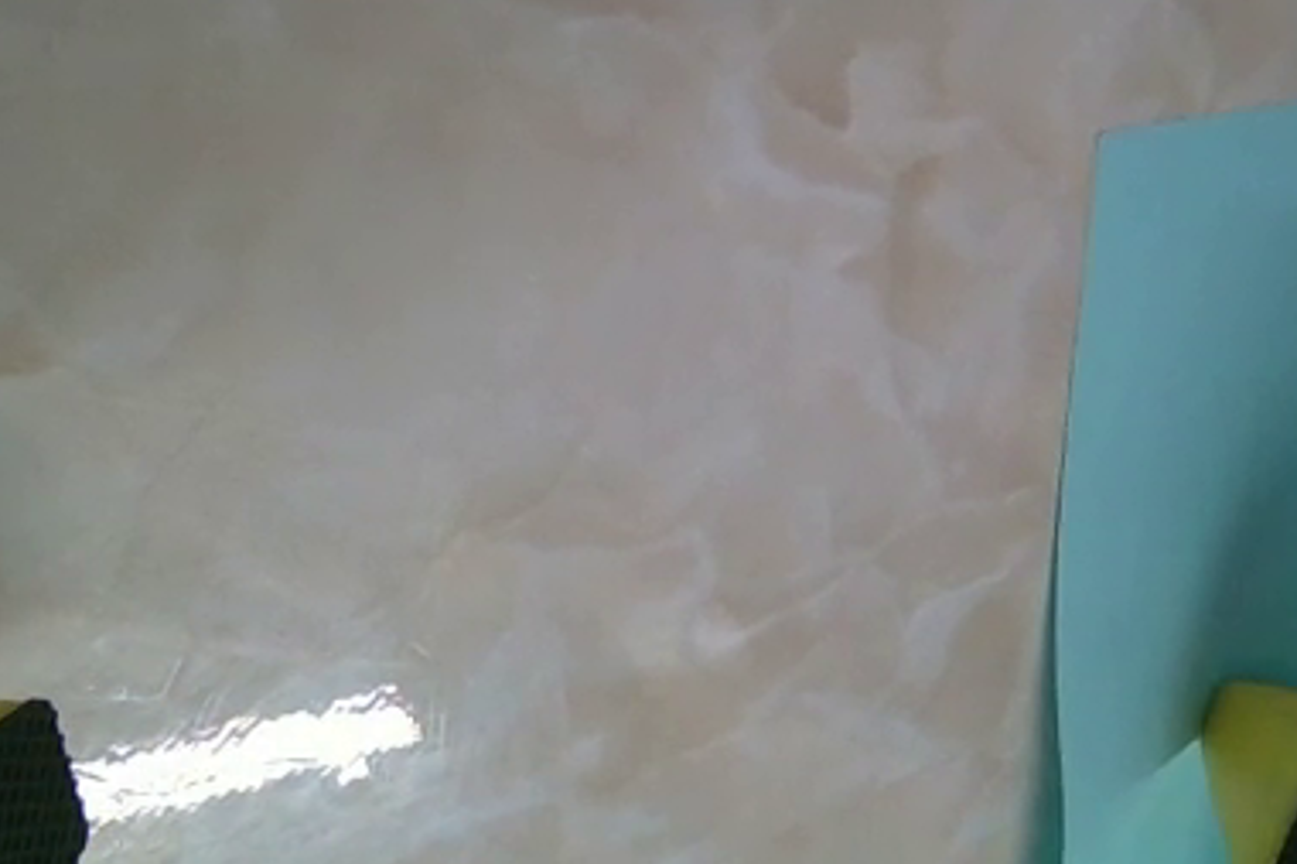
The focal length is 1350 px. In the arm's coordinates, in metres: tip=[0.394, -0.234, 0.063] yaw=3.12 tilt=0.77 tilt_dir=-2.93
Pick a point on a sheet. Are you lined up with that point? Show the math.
Sheet: at (1254, 483)
Spot straight below the gripper: (393, 548)
Offset right in the image ≈ 0.172 m
Offset up in the image ≈ -0.045 m (measured in the arm's xy plane; from this camera angle, the point appears above the landing spot)
Image right, in the arm's axes = (cos(yaw), sin(yaw)) = (cos(3.12), sin(3.12)) = (-1.000, 0.022)
Image up, in the arm's axes = (-sin(yaw), cos(yaw)) = (-0.022, -1.000)
Move = offset right * image right + offset up * image up = 0.172 * (-1.000, 0.022) + (-0.045) * (-0.022, -1.000) = (-0.171, 0.049) m
Goal = tip + move = (0.394, -0.234) + (-0.171, 0.049) = (0.223, -0.185) m
Length of the move = sqrt((-0.171)^2 + 0.049^2) = 0.178 m
Lined up (within 0.02 m)? 0.178 >= 0.02, so no
